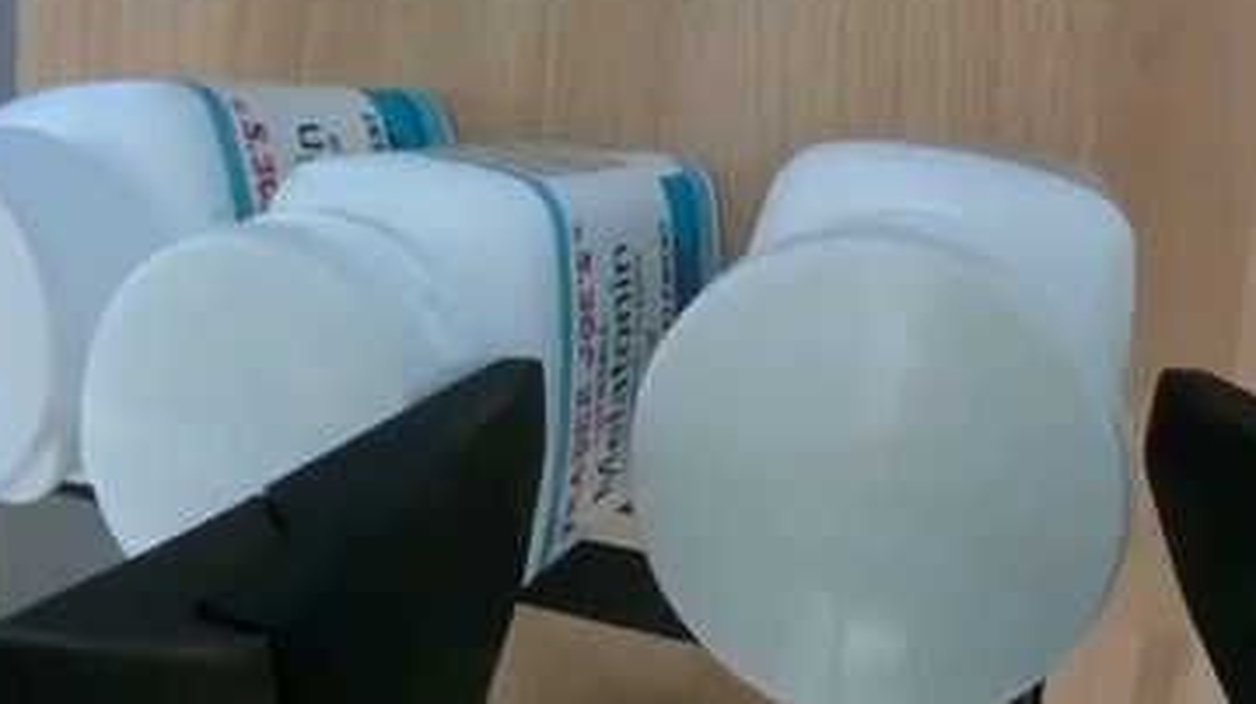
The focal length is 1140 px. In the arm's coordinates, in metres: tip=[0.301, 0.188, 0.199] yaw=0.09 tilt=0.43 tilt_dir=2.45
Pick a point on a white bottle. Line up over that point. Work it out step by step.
White bottle: at (897, 474)
Where the gripper would land: (853, 421)
Gap right in the image ≈ 0.008 m
Gap up in the image ≈ 0.001 m
Image right, in the arm's axes = (cos(yaw), sin(yaw)) = (cos(0.09), sin(0.09)) = (0.996, 0.090)
Image up, in the arm's axes = (-sin(yaw), cos(yaw)) = (-0.090, 0.996)
Move = gap right · image right + gap up · image up = 0.008 · (0.996, 0.090) + 0.001 · (-0.090, 0.996) = (0.008, 0.002) m
Goal = tip + move = (0.301, 0.188) + (0.008, 0.002) = (0.309, 0.190) m
Length of the move = √(0.008² + 0.002²) = 0.008 m
Lined up before the move (within 0.02 m)? 0.008 < 0.02, so yes
